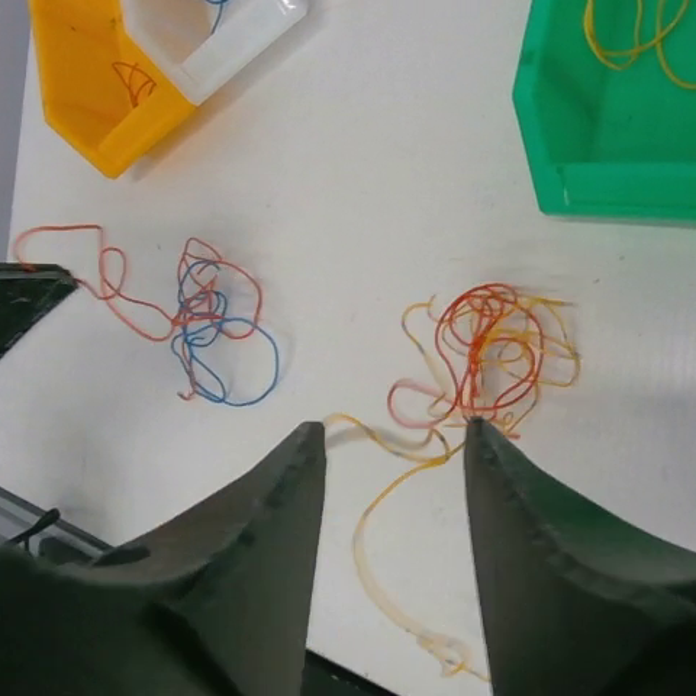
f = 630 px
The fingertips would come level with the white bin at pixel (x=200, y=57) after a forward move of 37.6 cm.
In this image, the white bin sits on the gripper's left.
